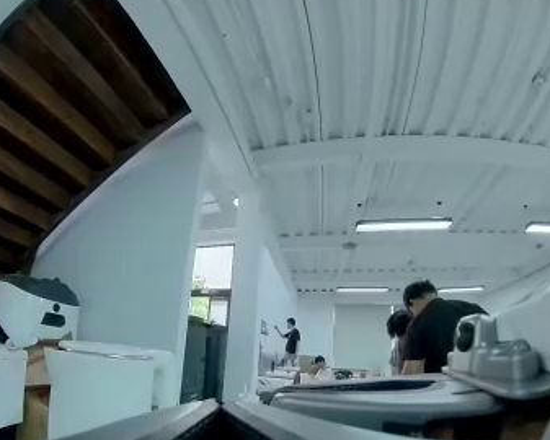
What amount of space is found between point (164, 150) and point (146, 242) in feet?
2.666

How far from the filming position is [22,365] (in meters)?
0.554

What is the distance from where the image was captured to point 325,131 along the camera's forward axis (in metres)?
2.283

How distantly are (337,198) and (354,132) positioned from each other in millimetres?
984

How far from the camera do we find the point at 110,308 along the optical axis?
1.291 metres

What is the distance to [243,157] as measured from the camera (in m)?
2.178

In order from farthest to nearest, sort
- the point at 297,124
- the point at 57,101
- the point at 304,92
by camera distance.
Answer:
the point at 297,124 > the point at 304,92 > the point at 57,101

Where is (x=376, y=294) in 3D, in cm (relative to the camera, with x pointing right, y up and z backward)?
(169.1, -114.7, -390.7)

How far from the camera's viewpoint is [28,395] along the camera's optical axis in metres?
0.551

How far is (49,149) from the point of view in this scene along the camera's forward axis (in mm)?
1317

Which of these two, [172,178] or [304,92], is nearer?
[172,178]

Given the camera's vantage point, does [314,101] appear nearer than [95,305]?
No

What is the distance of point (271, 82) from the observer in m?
1.845

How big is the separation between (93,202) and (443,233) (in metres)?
4.299

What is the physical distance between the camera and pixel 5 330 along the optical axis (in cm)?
70.0

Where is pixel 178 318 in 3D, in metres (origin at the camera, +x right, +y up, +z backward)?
(-0.527, -0.543, -1.215)

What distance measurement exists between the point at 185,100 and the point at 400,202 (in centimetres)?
278.8

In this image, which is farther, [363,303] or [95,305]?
[363,303]

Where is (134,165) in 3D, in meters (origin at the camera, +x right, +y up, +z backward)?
(-1.129, 0.501, -1.851)

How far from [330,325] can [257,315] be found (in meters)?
2.108

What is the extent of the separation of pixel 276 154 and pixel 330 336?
2818 mm

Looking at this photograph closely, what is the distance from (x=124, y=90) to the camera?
59.03 inches

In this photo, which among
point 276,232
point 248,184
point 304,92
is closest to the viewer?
point 304,92
